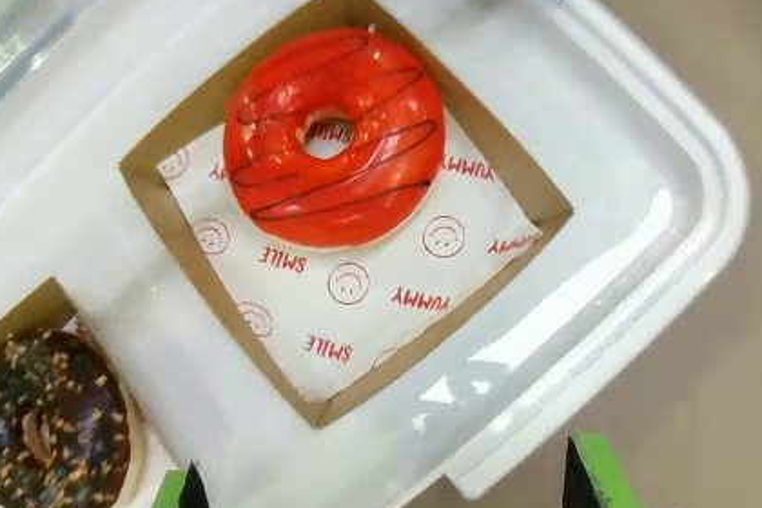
From the camera's view, a person staring at the chocolate donut seen at (x=51, y=418) hears 'look at the red donut seen at (x=354, y=75)'. Which way do they turn, left or right? Return JSON. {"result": "right"}
Sweeping your eyes across the image from right to left, which do you reach first, the chocolate donut seen at (x=51, y=418) or the red donut seen at (x=354, y=75)? Return JSON. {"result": "the red donut"}
